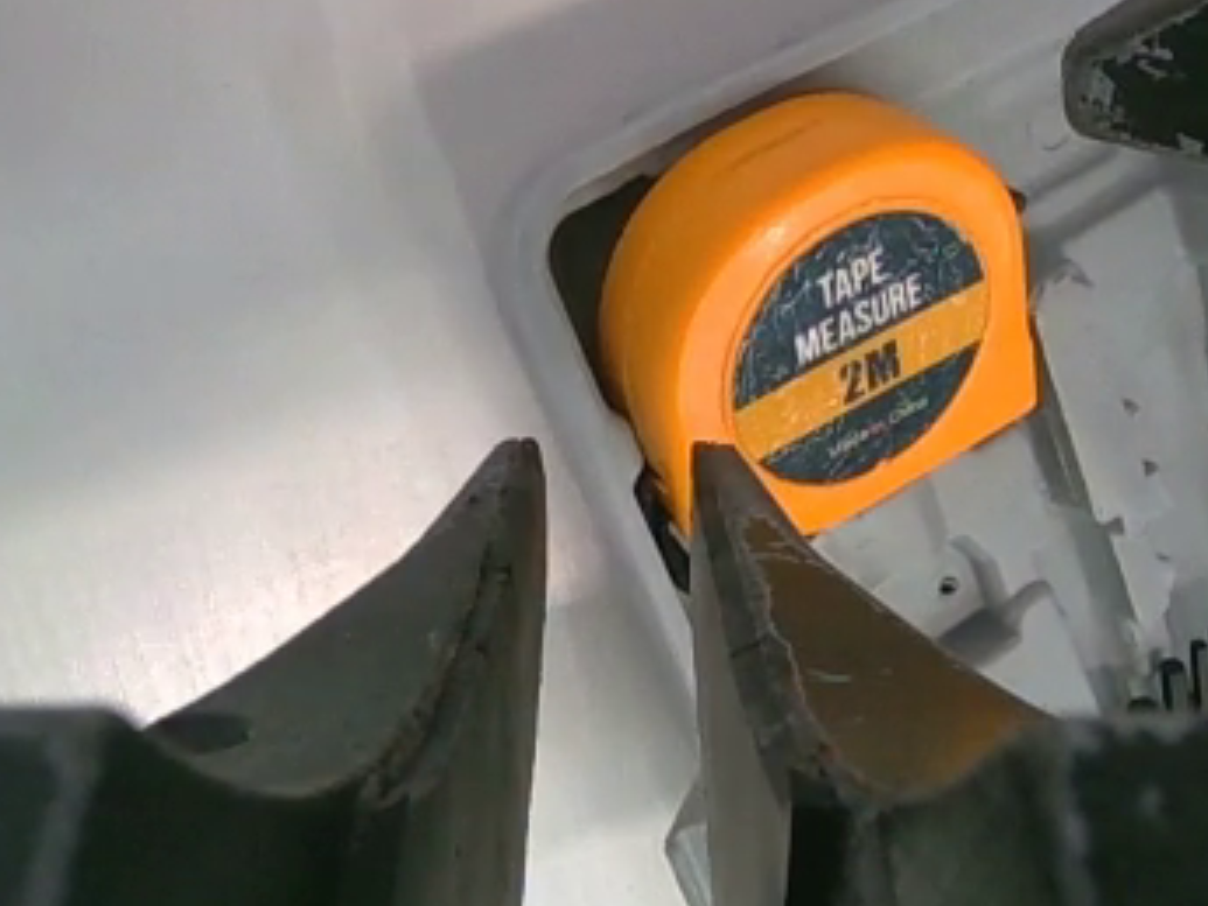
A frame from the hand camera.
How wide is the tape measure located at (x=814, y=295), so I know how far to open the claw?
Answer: approximately 5.9 cm
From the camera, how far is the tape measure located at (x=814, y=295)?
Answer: approximately 17.1 cm
